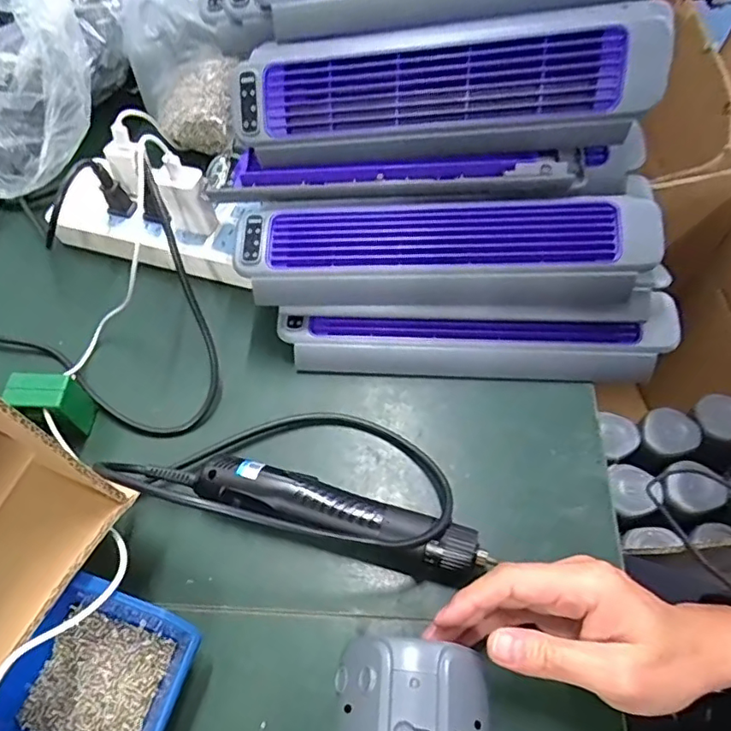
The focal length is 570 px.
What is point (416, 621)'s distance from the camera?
1.205 feet

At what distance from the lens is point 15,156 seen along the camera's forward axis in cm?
59.5

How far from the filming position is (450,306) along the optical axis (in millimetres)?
462

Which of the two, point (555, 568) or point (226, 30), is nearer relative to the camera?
point (555, 568)

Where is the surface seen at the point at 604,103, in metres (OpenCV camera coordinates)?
(0.160, -0.174, 0.446)

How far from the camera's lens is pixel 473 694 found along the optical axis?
29.3cm

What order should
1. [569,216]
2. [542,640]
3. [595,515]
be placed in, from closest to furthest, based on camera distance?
[542,640] < [595,515] < [569,216]

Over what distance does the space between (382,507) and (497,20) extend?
358mm

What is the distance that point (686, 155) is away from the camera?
1.129 meters

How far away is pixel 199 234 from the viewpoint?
53.7 cm

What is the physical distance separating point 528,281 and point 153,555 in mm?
339

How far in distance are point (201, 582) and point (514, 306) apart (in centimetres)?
30.9

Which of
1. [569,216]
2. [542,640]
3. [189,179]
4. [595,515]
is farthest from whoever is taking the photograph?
[189,179]

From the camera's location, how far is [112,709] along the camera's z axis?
0.331m

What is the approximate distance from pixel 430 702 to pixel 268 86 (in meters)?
0.438

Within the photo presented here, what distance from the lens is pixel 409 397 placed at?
0.469 metres

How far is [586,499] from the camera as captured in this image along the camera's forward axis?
41.6cm

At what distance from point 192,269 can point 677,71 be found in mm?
849

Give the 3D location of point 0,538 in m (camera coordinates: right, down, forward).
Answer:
(-0.261, 0.123, 0.373)

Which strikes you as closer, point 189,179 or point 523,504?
point 523,504

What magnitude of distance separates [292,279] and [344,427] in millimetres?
121

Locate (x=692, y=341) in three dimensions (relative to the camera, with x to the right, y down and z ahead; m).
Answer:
(0.488, -0.027, 0.939)

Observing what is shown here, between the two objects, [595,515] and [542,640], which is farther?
[595,515]
